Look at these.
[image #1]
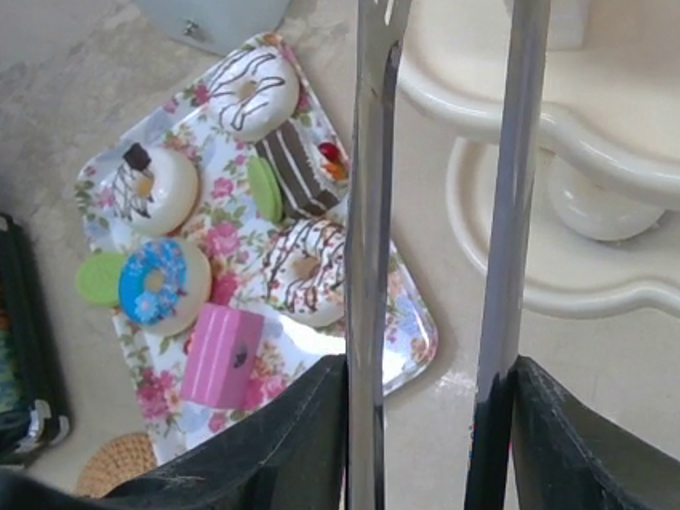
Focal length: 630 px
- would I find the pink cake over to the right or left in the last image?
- left
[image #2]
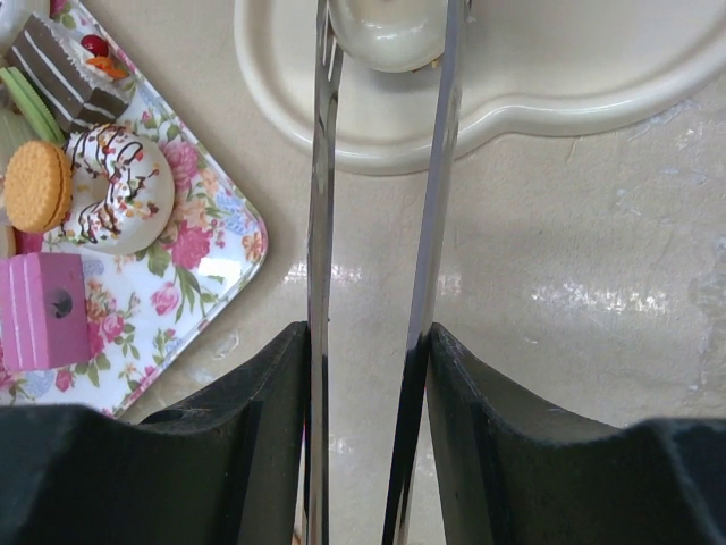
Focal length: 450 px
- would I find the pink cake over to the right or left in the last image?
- left
